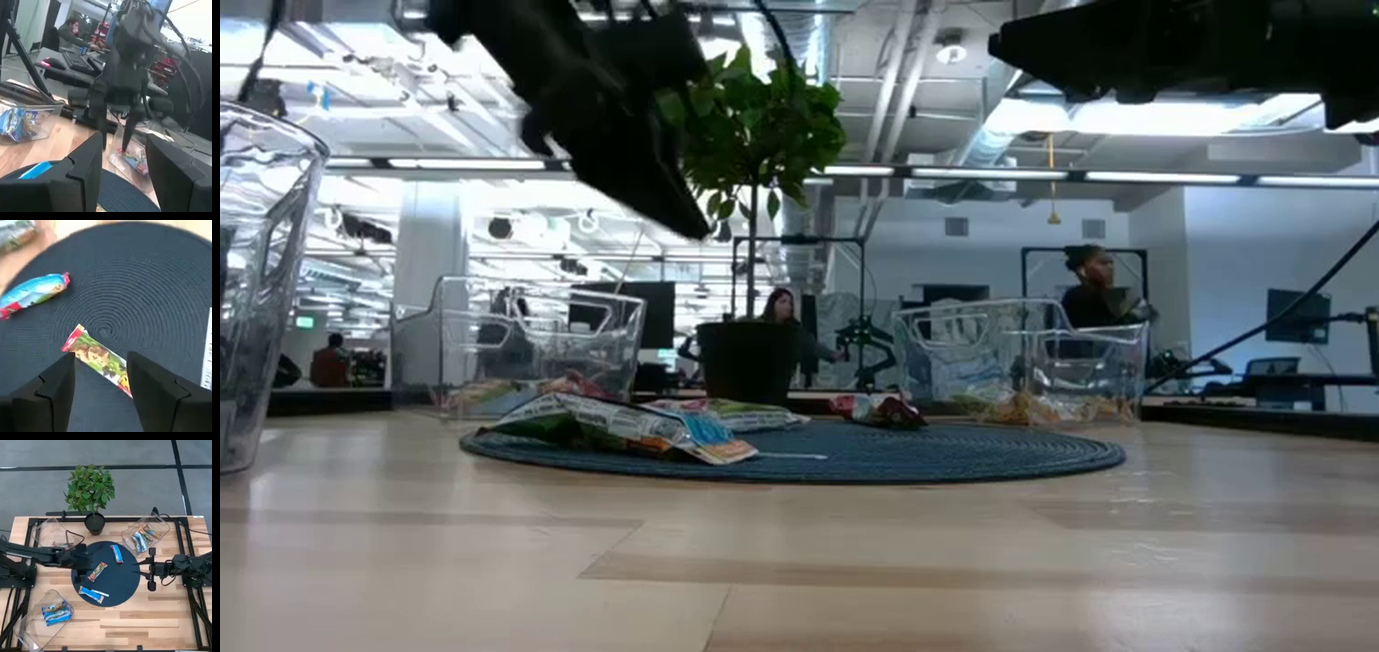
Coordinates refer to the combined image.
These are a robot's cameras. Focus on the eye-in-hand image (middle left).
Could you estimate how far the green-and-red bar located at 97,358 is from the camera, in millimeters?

224mm.

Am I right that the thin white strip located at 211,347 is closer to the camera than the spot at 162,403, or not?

No.

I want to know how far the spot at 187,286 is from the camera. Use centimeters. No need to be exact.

26cm.

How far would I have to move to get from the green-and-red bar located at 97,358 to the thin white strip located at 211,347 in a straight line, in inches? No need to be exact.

5in.

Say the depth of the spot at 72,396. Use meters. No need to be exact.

0.09m.

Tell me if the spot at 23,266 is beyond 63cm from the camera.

No.

